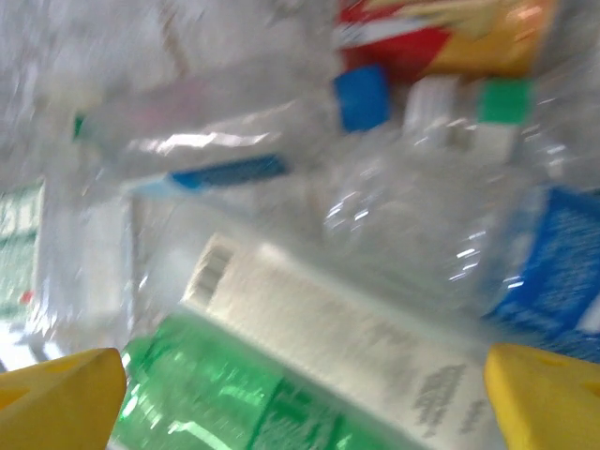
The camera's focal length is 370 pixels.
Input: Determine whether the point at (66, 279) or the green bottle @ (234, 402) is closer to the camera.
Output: green bottle @ (234, 402)
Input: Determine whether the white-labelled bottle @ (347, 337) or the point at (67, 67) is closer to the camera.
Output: white-labelled bottle @ (347, 337)
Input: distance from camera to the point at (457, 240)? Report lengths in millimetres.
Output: 159
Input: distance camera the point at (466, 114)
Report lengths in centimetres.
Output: 16.5
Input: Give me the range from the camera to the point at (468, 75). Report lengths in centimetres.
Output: 16.8
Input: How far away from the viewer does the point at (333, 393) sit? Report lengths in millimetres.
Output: 141
